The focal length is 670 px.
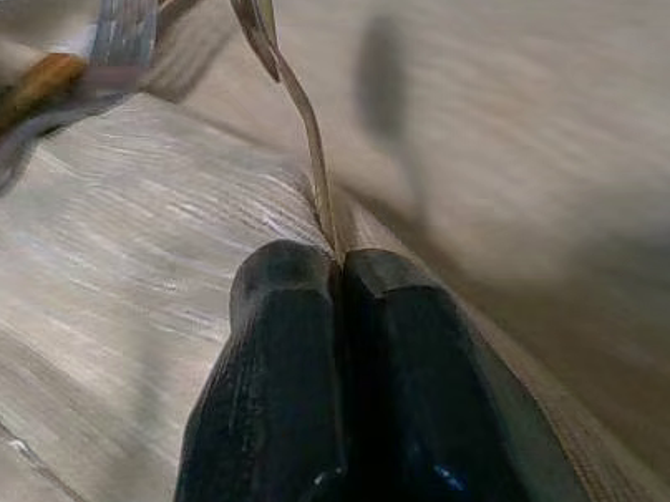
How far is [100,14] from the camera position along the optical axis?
24.3 centimetres

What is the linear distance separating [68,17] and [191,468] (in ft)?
0.763

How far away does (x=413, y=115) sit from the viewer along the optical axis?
0.205 meters

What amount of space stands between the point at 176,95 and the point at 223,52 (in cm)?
3.0

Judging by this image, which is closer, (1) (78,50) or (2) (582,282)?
(2) (582,282)

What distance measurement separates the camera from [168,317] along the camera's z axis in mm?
132

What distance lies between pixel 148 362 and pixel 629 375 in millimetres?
97

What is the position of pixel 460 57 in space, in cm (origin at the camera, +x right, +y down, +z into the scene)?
(4.3, -6.7, 23.0)

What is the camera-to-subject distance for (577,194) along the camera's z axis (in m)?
0.180

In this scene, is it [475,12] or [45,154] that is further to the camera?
[475,12]

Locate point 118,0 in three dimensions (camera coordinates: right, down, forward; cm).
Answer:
(-8.5, -9.8, 24.8)

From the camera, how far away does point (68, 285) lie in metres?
0.143

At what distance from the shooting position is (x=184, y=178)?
156mm

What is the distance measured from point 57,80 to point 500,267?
5.52 inches

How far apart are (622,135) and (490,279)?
7.3 centimetres

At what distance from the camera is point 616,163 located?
189mm

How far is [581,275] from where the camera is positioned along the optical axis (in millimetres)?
161

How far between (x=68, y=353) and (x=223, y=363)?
80mm

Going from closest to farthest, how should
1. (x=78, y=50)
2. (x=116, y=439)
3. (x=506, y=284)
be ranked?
(x=116, y=439)
(x=506, y=284)
(x=78, y=50)

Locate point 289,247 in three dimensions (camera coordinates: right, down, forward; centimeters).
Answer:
(-0.7, -0.1, 9.5)

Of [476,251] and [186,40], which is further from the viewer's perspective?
[186,40]

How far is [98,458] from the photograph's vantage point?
12.2 cm

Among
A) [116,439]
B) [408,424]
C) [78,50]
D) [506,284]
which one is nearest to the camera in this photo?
[408,424]
